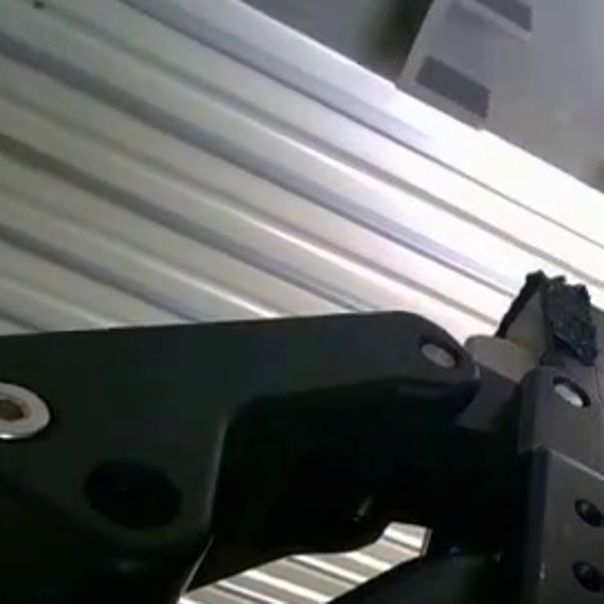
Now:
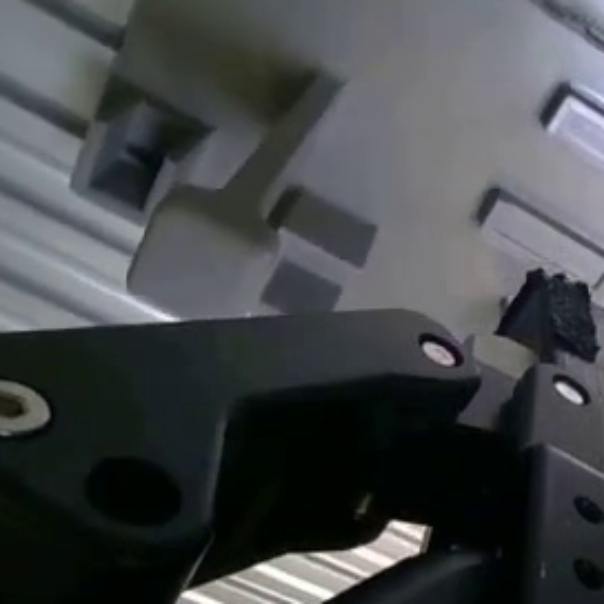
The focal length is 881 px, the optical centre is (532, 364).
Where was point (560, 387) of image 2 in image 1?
moved
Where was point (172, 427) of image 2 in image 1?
on the gripper
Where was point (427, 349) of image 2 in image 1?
on the gripper
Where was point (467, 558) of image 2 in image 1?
on the gripper
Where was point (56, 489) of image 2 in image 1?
on the gripper
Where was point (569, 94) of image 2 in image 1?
out of view
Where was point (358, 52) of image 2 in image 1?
out of view
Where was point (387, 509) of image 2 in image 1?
on the gripper
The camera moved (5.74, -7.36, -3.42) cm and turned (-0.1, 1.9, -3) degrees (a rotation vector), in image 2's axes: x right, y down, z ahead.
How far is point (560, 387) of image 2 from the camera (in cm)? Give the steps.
Same point in image 1: it moved, so can't triangulate
Depth by eye ≈ 12.0 cm
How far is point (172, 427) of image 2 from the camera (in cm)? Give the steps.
Same point in image 1: it moves with the camera, so can't triangulate
Depth by eye ≈ 7.6 cm
